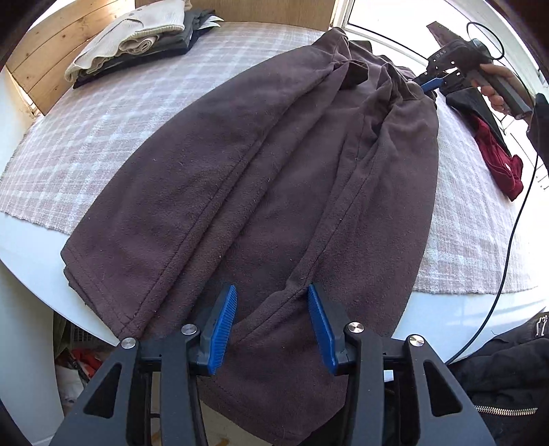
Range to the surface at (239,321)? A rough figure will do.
about 0.11m

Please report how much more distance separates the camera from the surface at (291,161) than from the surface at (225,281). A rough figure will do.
about 0.03m

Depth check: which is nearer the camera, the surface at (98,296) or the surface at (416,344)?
the surface at (416,344)

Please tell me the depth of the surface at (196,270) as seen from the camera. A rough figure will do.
about 0.11m

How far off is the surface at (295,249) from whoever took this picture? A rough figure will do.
about 0.12m

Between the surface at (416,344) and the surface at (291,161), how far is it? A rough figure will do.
about 0.13m

